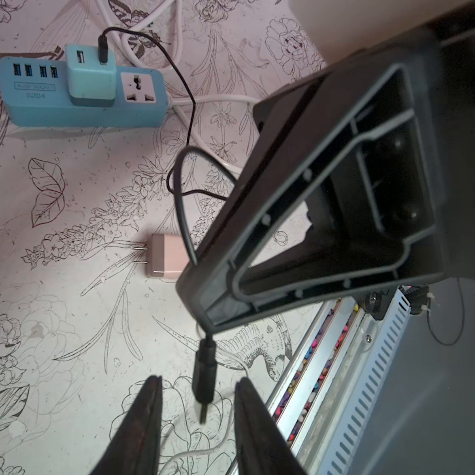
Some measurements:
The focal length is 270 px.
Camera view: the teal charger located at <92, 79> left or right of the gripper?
Confirmed: left.
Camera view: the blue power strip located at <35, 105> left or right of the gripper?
Confirmed: left.
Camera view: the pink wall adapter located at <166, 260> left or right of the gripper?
Confirmed: left.
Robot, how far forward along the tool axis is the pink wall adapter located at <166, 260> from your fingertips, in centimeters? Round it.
The pink wall adapter located at <166, 260> is 17 cm ahead.
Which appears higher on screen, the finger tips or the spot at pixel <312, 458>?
The finger tips are higher in the shot.
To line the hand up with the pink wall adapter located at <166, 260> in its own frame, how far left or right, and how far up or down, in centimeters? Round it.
The in-plane displacement from the gripper axis to the pink wall adapter located at <166, 260> amounts to 3 cm to the left and 5 cm down.
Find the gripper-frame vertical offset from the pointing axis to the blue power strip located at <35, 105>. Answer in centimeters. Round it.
The up/down offset of the blue power strip located at <35, 105> from the tool axis, in the gripper frame, is 8 cm up.
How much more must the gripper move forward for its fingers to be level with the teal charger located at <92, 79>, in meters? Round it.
Still 0.21 m.
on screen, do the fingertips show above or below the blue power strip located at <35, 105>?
The fingertips appear below the blue power strip located at <35, 105> in the image.
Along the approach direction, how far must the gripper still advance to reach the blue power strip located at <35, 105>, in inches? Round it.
9 in along the approach axis.
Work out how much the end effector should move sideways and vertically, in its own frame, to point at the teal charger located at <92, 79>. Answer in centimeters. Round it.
The in-plane displacement from the gripper axis to the teal charger located at <92, 79> amounts to 10 cm to the left and 10 cm up.
